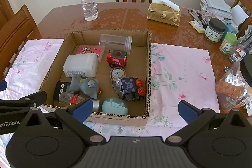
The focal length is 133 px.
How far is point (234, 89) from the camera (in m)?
0.28
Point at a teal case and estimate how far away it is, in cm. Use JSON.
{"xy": [114, 105], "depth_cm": 27.6}
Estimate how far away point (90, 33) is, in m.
0.38
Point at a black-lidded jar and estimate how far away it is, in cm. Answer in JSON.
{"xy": [247, 79], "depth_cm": 21.0}
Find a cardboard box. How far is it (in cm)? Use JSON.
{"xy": [148, 72], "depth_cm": 28.0}
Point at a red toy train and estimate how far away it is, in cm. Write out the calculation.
Location: (116, 58)
Opposite edges: (106, 59), (127, 57)
Size in pixels = √((127 − 106)² + (59 − 57)²) = 21 px
Physical size ≈ 5.4 cm
Distance from the camera = focal length × physical size / size in pixels = 133 × 5.4 / 21 = 34.2 cm
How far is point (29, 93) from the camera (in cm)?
31.4
